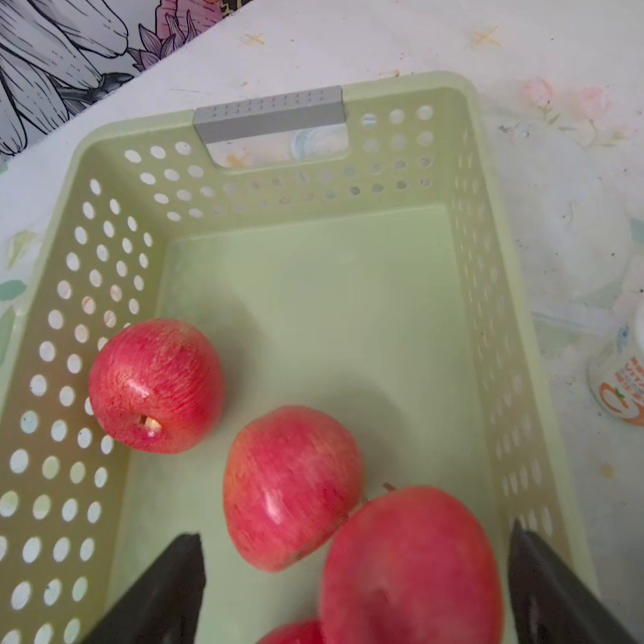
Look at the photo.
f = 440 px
**Question:** Is the gripper's alignment error with respect to the green basket located at <340, 267> at most 0.036 m? Format: JSON
**Answer:** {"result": true}

**Question:** Which direction in the image should the apple located at <296, 465> move to be in line with the gripper? Say right or left. Format: JSON
**Answer:** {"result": "right"}

**Question:** In terms of distance from the camera, is the apple located at <296, 465> closer or farther than the green basket located at <340, 267>? Format: JSON
**Answer:** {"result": "closer"}

**Question:** To be placed on the apple located at <296, 465>, does the green basket located at <340, 267> have to go down or up in the frame? Format: JSON
**Answer:** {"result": "down"}

